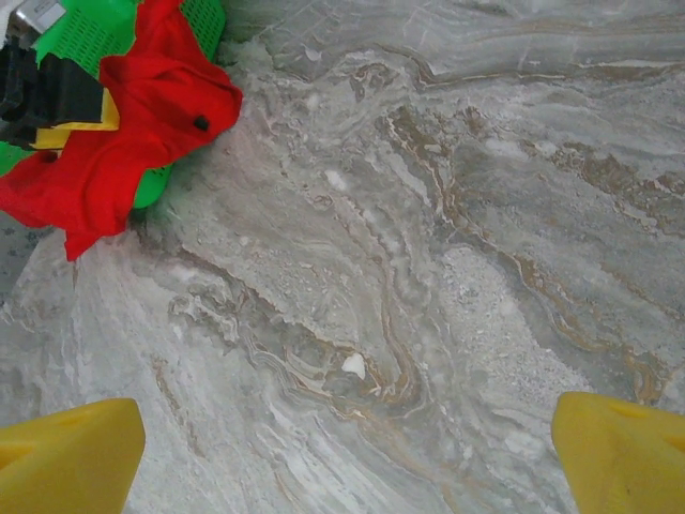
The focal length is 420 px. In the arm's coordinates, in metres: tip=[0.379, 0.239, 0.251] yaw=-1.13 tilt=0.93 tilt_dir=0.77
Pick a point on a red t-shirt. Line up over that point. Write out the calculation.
Red t-shirt: pixel (130, 140)
Spot straight below the gripper: (482, 433)
Error right in the image ≈ -0.284 m
Error up in the image ≈ 0.270 m
Image right, in the arm's axes = (cos(yaw), sin(yaw)) = (cos(-1.13), sin(-1.13)) = (0.427, -0.904)
Image up, in the arm's axes = (-sin(yaw), cos(yaw)) = (0.904, 0.427)
Move = error right · image right + error up · image up = -0.284 · (0.427, -0.904) + 0.270 · (0.904, 0.427) = (0.123, 0.372) m
Target = tip + move = (0.379, 0.239) + (0.123, 0.372) = (0.502, 0.611) m
Length of the move = √(0.123² + 0.372²) = 0.392 m
Already lined up (within 0.02 m)? 0.392 ≥ 0.02, so no
